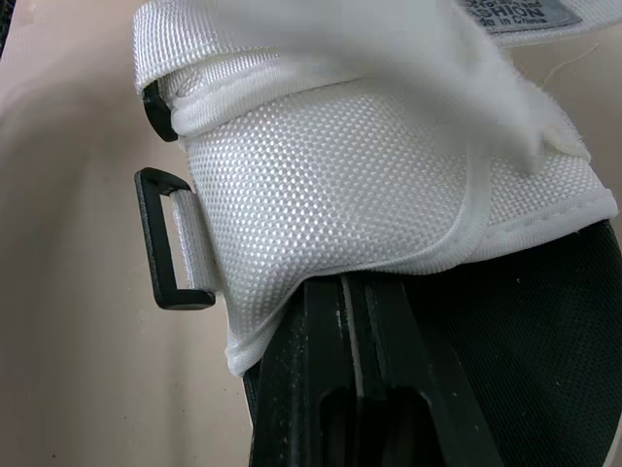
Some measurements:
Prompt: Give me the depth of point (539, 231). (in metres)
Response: 0.082 metres

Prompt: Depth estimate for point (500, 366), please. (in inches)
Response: 3.4 inches

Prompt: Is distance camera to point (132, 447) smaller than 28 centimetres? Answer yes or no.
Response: Yes

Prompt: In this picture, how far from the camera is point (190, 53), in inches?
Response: 3.3 inches

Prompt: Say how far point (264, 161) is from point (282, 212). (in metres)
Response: 0.013 metres

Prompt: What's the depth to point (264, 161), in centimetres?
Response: 8.0 centimetres

